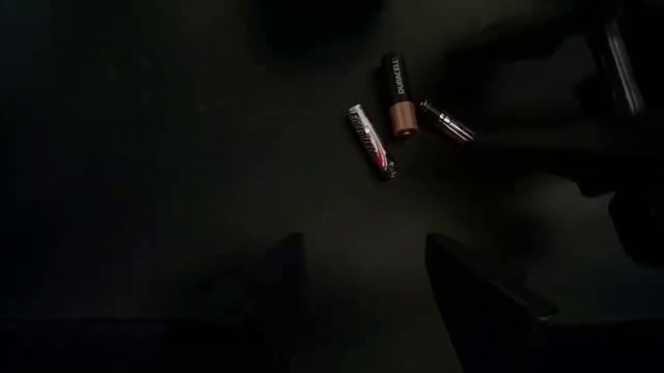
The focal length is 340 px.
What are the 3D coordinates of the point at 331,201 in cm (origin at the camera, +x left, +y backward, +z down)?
(0.1, -18.0, 0.6)

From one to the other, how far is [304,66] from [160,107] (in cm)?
8.0

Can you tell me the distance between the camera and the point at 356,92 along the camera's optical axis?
19.8 centimetres

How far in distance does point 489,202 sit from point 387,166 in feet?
0.233

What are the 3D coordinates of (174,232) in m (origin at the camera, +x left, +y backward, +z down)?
(0.075, -0.158, 0.020)

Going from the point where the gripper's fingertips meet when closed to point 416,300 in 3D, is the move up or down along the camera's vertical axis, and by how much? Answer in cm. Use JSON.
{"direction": "down", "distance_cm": 4.1}

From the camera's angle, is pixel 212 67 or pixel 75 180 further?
pixel 212 67

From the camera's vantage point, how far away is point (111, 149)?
0.520 ft

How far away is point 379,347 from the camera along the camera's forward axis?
0.561 feet

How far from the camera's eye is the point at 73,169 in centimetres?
15.3

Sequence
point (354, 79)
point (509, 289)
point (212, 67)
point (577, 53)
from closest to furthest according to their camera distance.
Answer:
point (509, 289) → point (212, 67) → point (354, 79) → point (577, 53)

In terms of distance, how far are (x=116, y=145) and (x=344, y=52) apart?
13.3cm

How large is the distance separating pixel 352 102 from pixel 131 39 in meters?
0.121

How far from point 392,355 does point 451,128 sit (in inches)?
5.23

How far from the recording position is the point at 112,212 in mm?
153

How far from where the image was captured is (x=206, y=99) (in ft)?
0.574

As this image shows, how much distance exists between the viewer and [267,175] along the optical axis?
0.175 m

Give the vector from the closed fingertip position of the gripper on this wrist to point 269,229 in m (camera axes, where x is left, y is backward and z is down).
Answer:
(0.043, -0.060, 0.001)

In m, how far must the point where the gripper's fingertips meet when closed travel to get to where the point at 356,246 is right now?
0.070

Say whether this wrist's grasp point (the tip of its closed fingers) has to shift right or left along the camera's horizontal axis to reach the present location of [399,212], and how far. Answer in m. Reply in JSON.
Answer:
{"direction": "right", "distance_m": 0.027}

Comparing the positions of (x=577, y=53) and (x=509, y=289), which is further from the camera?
(x=577, y=53)

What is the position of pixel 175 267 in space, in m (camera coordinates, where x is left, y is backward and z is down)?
(0.073, -0.155, 0.036)

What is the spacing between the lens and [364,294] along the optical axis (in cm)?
17.5

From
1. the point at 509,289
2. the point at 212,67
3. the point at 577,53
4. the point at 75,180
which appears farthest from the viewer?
the point at 577,53

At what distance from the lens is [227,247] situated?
163 mm

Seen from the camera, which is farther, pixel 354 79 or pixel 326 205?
pixel 354 79

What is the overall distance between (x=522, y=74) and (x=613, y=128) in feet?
0.333
